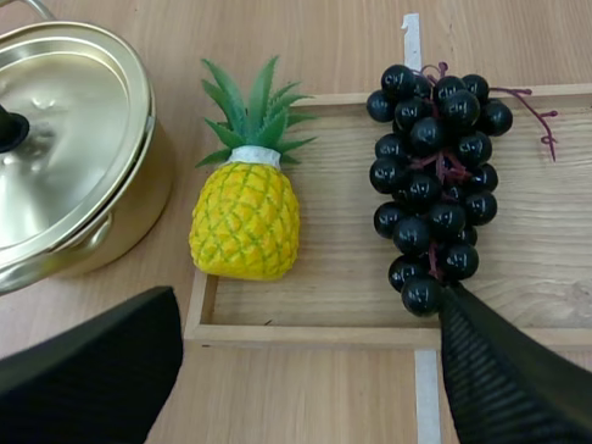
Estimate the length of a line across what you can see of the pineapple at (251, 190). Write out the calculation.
Physical span ≈ 12.5 cm
Edges: (244, 279), (261, 69)
Apparent span = √((261 - 244)² + (279 - 69)²) = 211 px
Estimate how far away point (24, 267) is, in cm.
21.7
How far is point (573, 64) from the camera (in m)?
0.335
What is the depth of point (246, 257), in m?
0.239
